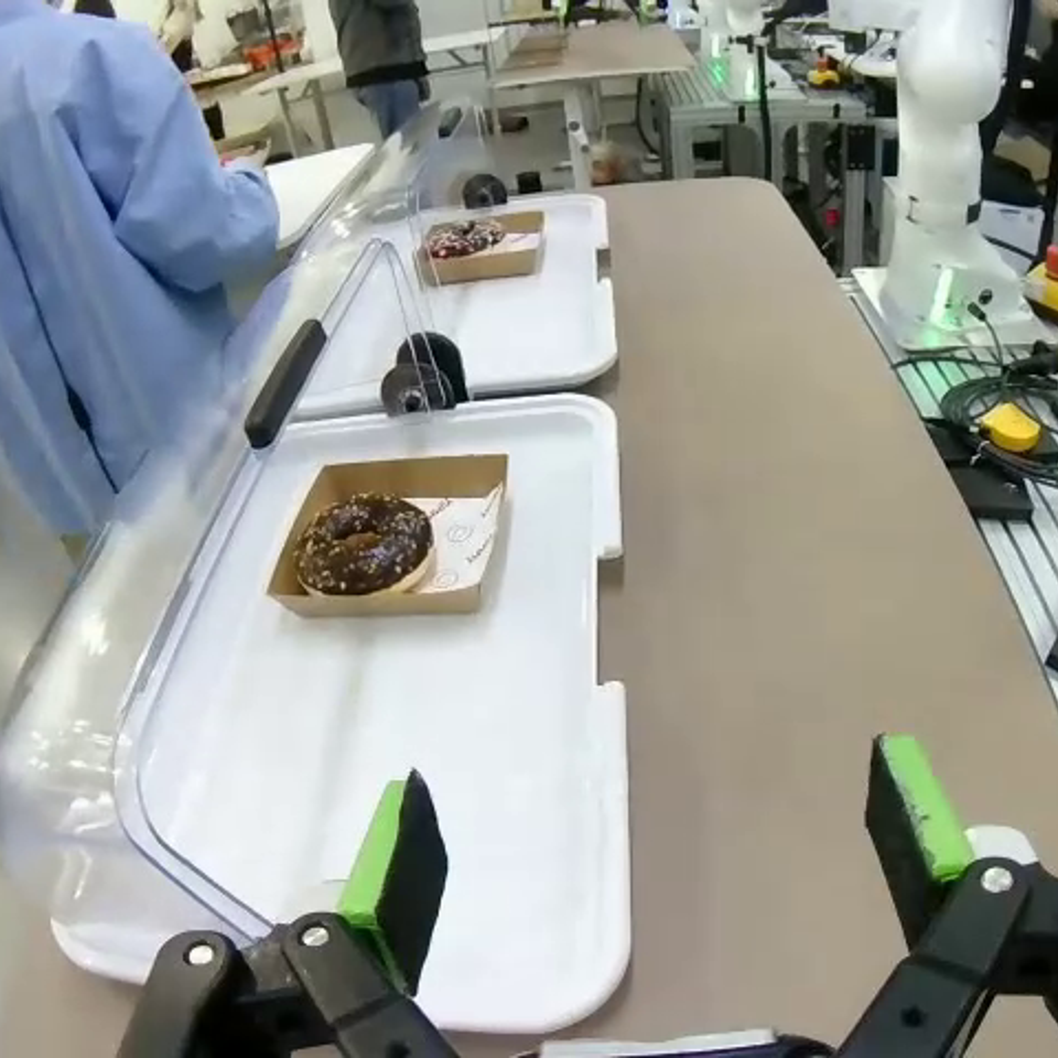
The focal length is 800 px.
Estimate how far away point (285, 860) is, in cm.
37.0
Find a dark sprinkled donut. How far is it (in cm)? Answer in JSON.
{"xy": [470, 236], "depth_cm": 86.0}
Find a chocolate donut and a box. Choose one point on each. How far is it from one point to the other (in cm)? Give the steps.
Chocolate donut: at (366, 545), depth ≈ 50.2 cm
Box: at (463, 527), depth ≈ 54.2 cm
Difference across the image ≈ 5.9 cm
Depth difference = 54.2 - 50.2 = 4.0 cm
Total distance = √(difference across the image² + depth difference²) = √(5.9² + 4.0²) = 7.1 cm
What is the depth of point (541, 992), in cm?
30.3
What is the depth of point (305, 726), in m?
0.43
